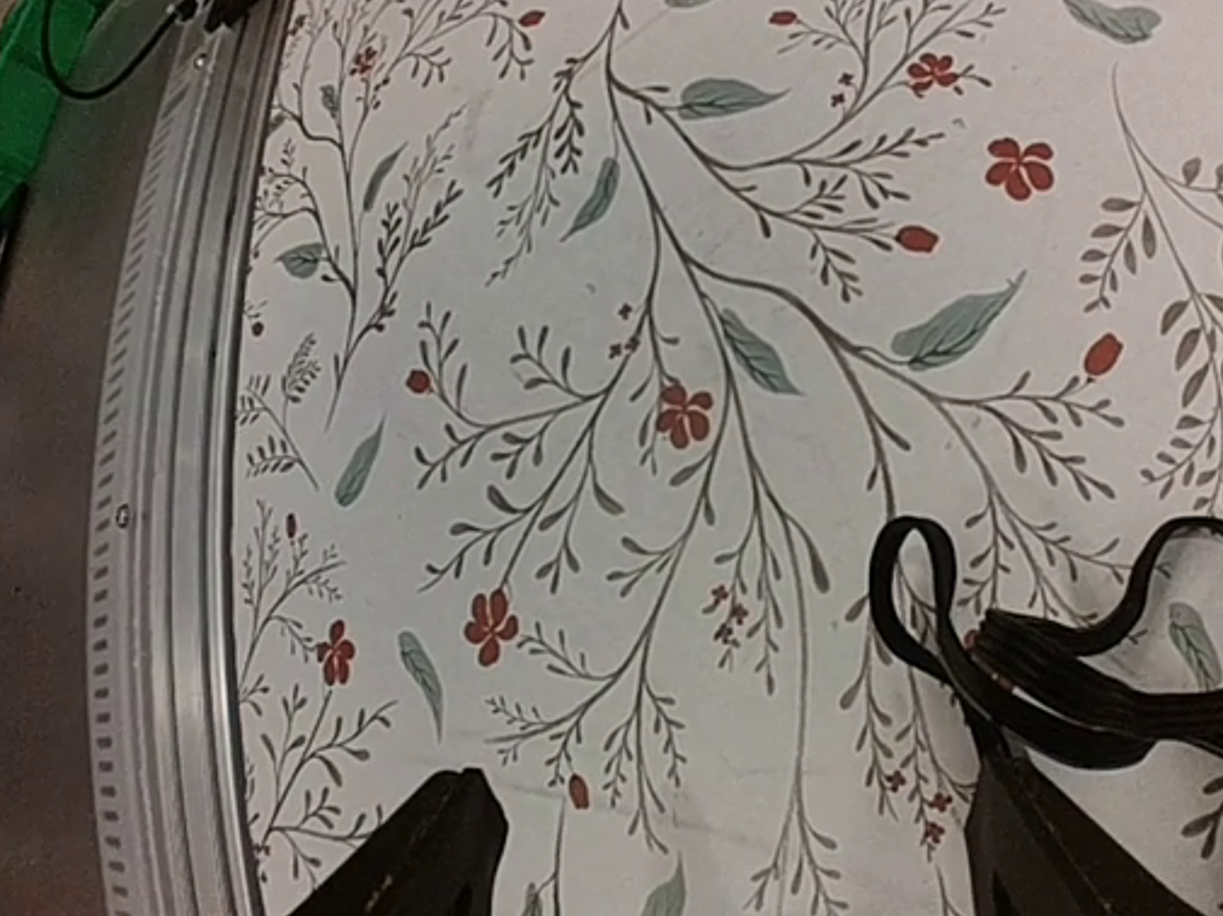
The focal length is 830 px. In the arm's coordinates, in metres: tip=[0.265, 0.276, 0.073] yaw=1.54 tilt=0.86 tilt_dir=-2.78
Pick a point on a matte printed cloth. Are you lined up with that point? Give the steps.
Matte printed cloth: pixel (754, 185)
Where the gripper would land if lowered straight down: (868, 752)
Offset right in the image ~ -0.020 m
Offset up in the image ~ 0.132 m
Image right, in the arm's axes = (cos(yaw), sin(yaw)) = (cos(1.54), sin(1.54)) = (0.031, 1.000)
Image up, in the arm's axes = (-sin(yaw), cos(yaw)) = (-1.000, 0.031)
Move = offset right * image right + offset up * image up = -0.020 * (0.031, 1.000) + 0.132 * (-1.000, 0.031) = (-0.133, -0.016) m
New position = tip + move = (0.265, 0.276) + (-0.133, -0.016) = (0.132, 0.260) m
Distance to move = sqrt((-0.133)**2 + (-0.016)**2) = 0.134 m
Lined up (within 0.02 m)? 0.134 >= 0.02, so no
